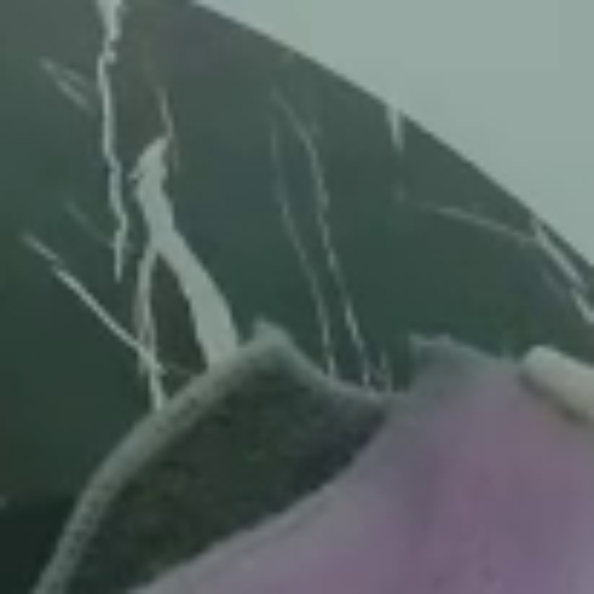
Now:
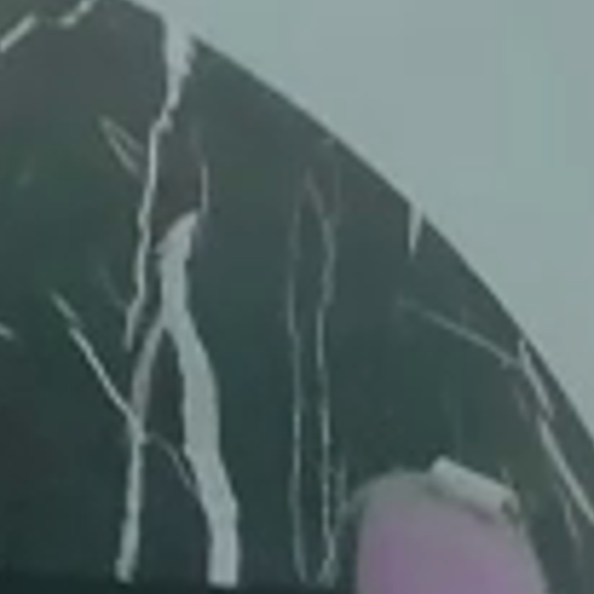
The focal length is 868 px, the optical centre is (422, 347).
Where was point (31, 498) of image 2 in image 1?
[43, 447]
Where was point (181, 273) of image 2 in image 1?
[161, 198]
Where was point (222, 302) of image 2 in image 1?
[212, 220]
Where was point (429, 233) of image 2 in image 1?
[412, 129]
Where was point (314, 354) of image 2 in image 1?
[323, 257]
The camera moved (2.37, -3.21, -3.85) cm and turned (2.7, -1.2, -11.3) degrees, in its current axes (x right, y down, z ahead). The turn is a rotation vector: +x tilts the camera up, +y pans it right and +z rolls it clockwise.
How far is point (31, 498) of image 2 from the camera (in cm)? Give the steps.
In image 1: (43, 447)
Lens distortion: too large to triangulate
Depth by eye ≈ 28.7 cm
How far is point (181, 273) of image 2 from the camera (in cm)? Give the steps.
In image 1: (161, 198)
Lens distortion: too large to triangulate
Depth by eye ≈ 40.3 cm
